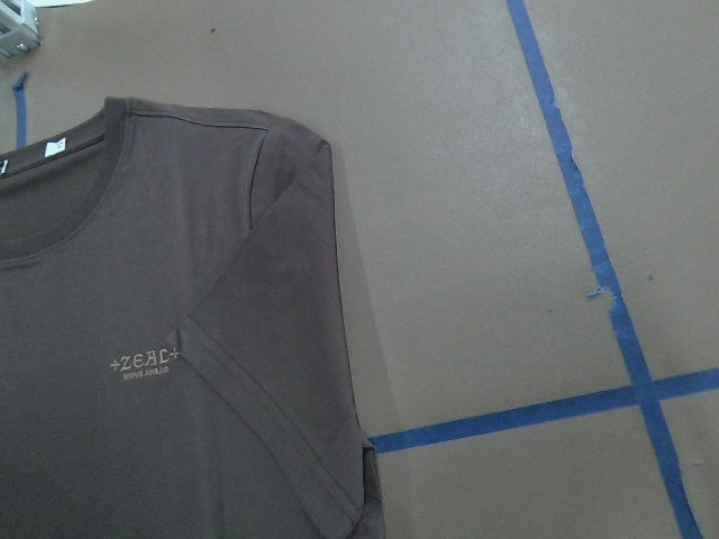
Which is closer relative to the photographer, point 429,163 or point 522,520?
point 522,520

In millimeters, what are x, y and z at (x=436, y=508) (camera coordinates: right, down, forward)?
(41, 131, 282)

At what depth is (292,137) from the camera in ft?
1.180

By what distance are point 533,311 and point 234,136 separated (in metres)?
0.238

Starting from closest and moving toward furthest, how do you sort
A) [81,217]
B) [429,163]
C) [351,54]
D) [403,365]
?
1. [403,365]
2. [429,163]
3. [351,54]
4. [81,217]

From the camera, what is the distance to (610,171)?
0.982ft

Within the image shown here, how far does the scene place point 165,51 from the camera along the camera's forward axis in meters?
0.413

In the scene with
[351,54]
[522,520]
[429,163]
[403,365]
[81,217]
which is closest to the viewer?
[522,520]

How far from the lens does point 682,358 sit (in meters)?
0.267

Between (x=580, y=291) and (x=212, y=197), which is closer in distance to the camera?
(x=580, y=291)

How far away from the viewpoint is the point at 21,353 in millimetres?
379

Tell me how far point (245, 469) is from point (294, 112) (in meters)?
0.239

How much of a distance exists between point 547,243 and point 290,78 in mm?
214

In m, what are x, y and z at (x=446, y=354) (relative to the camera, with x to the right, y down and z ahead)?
(0.049, 0.050, 0.299)

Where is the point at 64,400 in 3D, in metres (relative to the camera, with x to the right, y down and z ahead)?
(-0.206, 0.092, 0.360)

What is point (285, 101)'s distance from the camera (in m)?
0.371

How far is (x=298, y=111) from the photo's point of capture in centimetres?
36.7

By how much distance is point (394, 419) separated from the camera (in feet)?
0.981

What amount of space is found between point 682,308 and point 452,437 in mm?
140

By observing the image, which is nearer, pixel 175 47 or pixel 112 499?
pixel 112 499

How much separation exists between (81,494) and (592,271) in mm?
348

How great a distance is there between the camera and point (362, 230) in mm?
332

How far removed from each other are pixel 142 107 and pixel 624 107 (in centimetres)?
34.1
